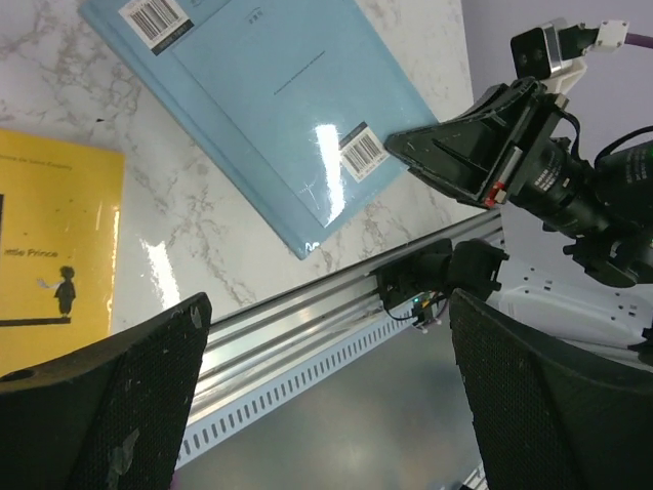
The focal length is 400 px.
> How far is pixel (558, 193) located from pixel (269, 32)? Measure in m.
0.248m
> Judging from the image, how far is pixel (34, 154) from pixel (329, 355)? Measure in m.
0.412m
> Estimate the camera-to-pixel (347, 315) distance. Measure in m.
0.590m
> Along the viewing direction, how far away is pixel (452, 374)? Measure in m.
0.763m
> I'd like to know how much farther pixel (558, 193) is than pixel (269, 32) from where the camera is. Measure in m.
0.052m
